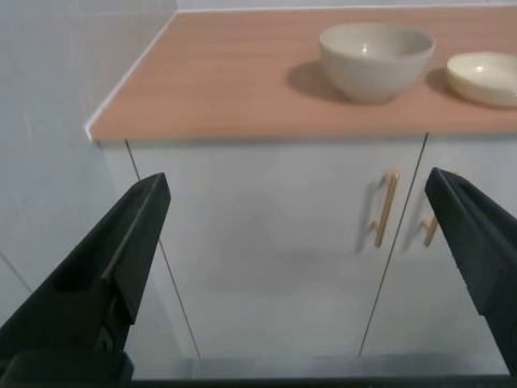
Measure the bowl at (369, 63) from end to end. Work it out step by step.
True size ≈ 12.4 cm
Opposite edges: (322, 63), (427, 63)
Size in the image = 427 - 322 = 105 px
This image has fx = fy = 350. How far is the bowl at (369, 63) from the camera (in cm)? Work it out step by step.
Depth = focal length · true size / size in the image = 350 · 12.4 / 105 = 41.3 cm
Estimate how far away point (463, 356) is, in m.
0.961
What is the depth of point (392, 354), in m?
0.927
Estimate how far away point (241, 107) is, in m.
0.459
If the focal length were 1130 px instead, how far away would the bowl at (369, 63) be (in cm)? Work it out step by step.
Depth = focal length · true size / size in the image = 1130 · 12.4 / 105 = 133.4 cm
